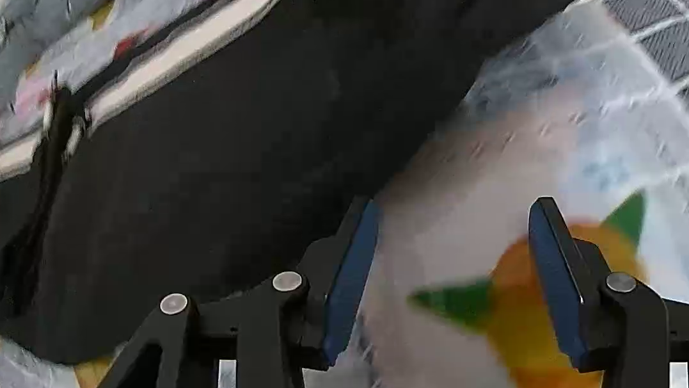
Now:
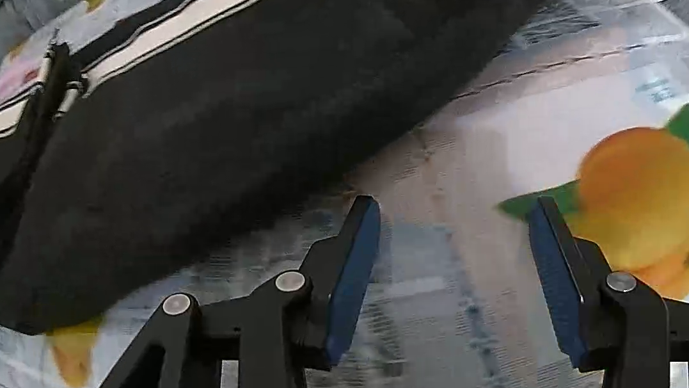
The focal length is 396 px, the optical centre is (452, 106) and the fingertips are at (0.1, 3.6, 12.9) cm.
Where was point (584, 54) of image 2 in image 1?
[533, 125]
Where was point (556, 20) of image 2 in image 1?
[514, 72]
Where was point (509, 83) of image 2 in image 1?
[455, 161]
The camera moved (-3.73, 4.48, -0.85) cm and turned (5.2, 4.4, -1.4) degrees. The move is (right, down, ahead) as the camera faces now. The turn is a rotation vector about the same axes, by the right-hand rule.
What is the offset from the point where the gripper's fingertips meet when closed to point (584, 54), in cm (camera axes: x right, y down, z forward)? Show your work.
In image 1: (533, 125)
Lens distortion: small
With the camera's turn undone = (533, 125) rotated by (-5.2, -4.4, 1.4) degrees = (501, 162)
Shift in y = 162 − 54 = 108 px
Pixels from centre = 162 − 106 = 56 px
Depth = (focal length × move down − pixels from centre × move ahead) ÷ shift = (396 × 4.48 − 56 × (-0.85)) ÷ 108 = (1774.08 − (-47.6)) ÷ 108 = 1821.68 ÷ 108 = 16.9 cm
Right of the camera ≈ 5.9 cm
Down from the camera ≈ -2.4 cm
From the fingertips = (right, down, depth) − fingertips = (5.9, -2.4, 16.9) − (0.1, 3.6, 12.9) = (5.8, -6.0, 4.0) cm
Between the fingers? no
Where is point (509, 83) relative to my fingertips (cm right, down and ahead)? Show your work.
In image 1: (455, 161)
Lens distortion: small
With the camera's turn undone = (455, 161) rotated by (-5.2, -4.4, 1.4) degrees = (423, 198)
Shift in y = 198 − 83 = 115 px
Pixels from centre = 198 − 106 = 92 px
Depth = (focal length × move down − pixels from centre × move ahead) ÷ shift = (396 × 4.48 − 92 × (-0.85)) ÷ 115 = (1774.08 − (-78.2)) ÷ 115 = 1852.28 ÷ 115 = 16.1 cm
Right of the camera = (x − centre x) × depth ÷ focal length = (509 − 452) × 16.1 ÷ 396 = 2.3 cm
Down from the camera = (y − centre y) × depth ÷ focal length = (83 − 106) × 16.1 ÷ 396 = -0.9 cm
From the fingertips = (right, down, depth) − fingertips = (2.3, -0.9, 16.1) − (0.1, 3.6, 12.9) = (2.2, -4.5, 3.2) cm
Between the fingers? no
